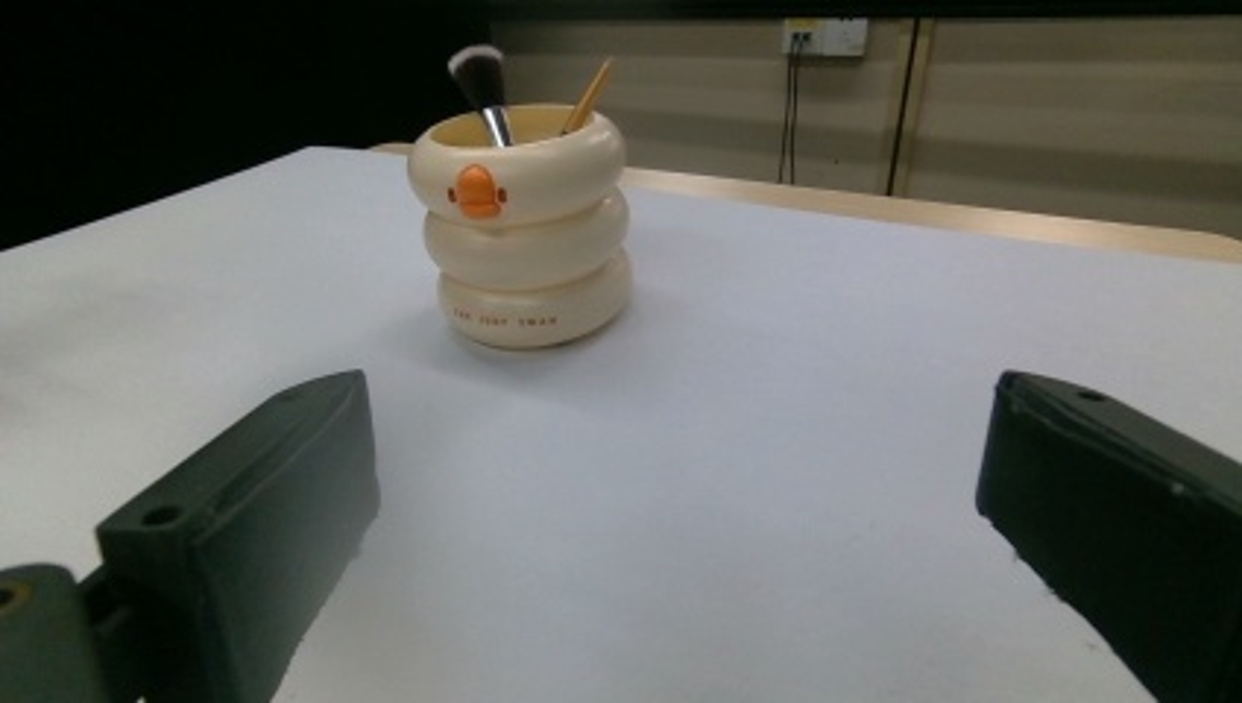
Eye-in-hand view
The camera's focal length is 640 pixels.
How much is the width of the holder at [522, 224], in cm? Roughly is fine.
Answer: 10 centimeters.
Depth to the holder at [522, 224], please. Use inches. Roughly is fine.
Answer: 11 inches.
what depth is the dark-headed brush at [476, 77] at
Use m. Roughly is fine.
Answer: 0.32 meters.
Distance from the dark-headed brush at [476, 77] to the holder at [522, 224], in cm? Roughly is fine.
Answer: 9 centimeters.
